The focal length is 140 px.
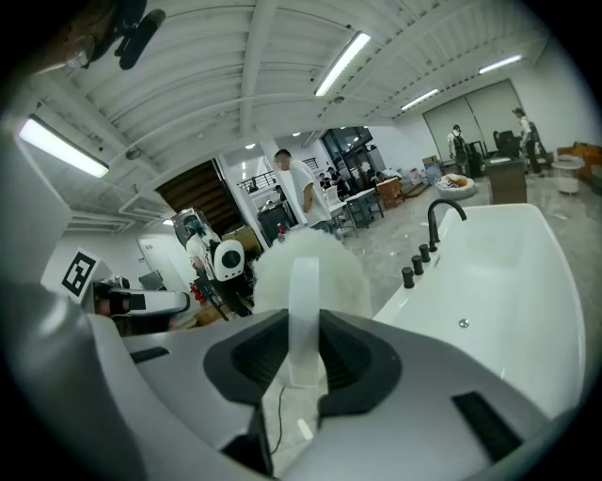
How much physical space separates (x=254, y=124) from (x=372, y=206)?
337.6cm

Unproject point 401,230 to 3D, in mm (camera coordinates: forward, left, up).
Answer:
(2188, -1680, 196)

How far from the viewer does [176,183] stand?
2239 mm

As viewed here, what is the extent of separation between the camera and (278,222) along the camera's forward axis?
282.8cm

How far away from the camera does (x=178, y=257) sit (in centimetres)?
389.8

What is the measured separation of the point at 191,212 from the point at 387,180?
477.3 centimetres

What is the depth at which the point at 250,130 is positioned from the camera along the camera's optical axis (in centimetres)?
212.2

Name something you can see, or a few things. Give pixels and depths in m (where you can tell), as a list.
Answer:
- bathtub (498,272)
- handle (303,320): 0.096 m

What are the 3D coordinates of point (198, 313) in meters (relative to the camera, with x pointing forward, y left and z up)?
(2.034, 1.895, -1.277)

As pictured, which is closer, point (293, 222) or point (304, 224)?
point (304, 224)

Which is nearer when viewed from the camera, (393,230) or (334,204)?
(393,230)

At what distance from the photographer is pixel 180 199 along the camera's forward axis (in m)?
2.477

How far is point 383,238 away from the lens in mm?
2262

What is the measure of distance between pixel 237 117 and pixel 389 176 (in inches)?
183.35

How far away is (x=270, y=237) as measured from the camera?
2833 millimetres

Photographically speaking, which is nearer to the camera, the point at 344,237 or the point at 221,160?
the point at 221,160

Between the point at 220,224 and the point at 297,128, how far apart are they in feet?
9.971

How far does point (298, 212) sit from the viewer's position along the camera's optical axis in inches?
104.78
